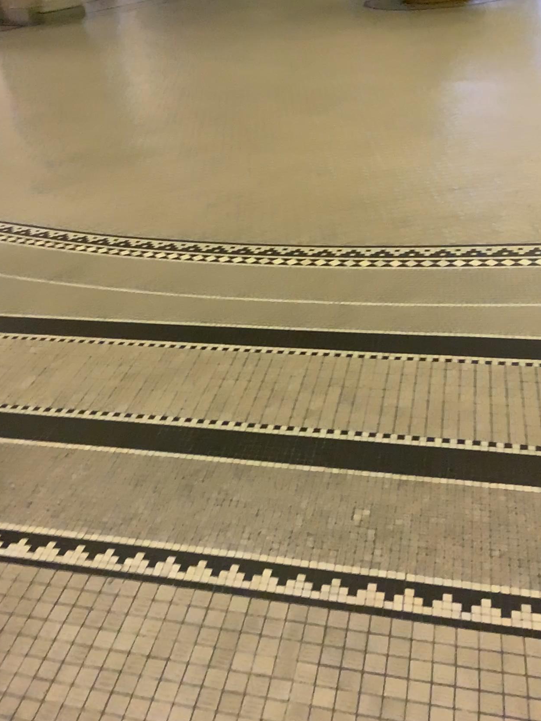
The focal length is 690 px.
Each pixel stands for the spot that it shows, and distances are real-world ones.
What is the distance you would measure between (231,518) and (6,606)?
0.56 m

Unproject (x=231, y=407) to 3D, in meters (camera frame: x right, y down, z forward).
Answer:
(-0.12, 0.15, 2.15)

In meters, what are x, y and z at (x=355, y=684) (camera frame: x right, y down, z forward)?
(0.17, 0.63, 1.34)

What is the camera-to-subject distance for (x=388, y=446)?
75.9 inches

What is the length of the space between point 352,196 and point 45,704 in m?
2.81

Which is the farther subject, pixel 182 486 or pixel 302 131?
pixel 302 131

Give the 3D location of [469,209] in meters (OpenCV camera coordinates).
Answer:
(0.94, -0.71, 3.27)

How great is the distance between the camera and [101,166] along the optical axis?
4.39 metres

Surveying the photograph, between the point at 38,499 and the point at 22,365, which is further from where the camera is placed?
the point at 22,365

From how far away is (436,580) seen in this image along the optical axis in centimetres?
153

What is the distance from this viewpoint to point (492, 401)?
6.69ft

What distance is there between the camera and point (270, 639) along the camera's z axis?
1.45 metres

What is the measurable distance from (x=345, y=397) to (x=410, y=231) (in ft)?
4.17

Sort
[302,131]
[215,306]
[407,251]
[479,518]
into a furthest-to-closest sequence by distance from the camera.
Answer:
[302,131] > [407,251] > [215,306] > [479,518]

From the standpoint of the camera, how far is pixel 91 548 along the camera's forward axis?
1.70 metres

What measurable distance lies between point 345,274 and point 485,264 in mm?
561

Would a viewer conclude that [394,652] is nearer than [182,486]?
Yes

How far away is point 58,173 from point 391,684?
3.86 m

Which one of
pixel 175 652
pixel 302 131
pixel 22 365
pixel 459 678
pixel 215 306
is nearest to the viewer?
pixel 459 678

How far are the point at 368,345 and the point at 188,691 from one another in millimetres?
1315

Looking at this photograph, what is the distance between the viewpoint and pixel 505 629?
1410 mm

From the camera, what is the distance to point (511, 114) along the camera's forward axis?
450cm

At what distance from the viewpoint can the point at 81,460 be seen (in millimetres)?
2006
